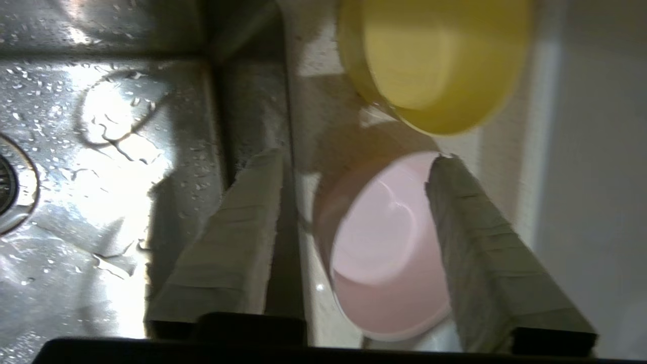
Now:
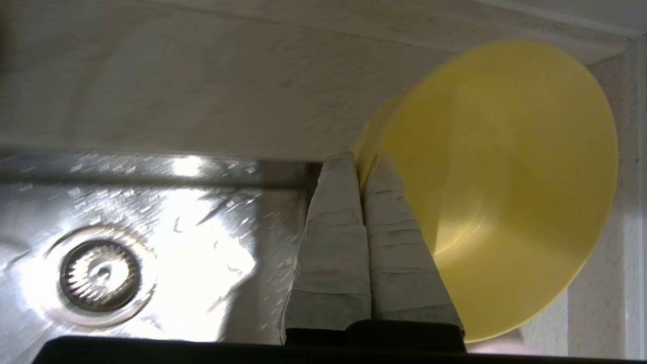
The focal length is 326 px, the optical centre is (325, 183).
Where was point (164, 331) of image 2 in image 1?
[64, 245]
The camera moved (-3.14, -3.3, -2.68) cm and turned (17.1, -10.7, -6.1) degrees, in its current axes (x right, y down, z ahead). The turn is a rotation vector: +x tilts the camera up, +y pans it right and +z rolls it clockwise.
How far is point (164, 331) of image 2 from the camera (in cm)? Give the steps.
In image 1: (64, 245)
Lens distortion: small
Without the rotation = (64, 245) rotated by (-17.1, 10.7, 6.1) degrees = (125, 315)
Disparity in x = 125 - 164 = -39 px
Pixels from centre = 125 - 325 = -200 px
Depth = (focal length * move right - pixels from centre * move ahead) / disparity = (326 * (-3.14) - (-200) * (-2.68)) / (-39) = (-1023.64 - 536) / (-39) = -1559.64 / (-39) = 40.0 cm
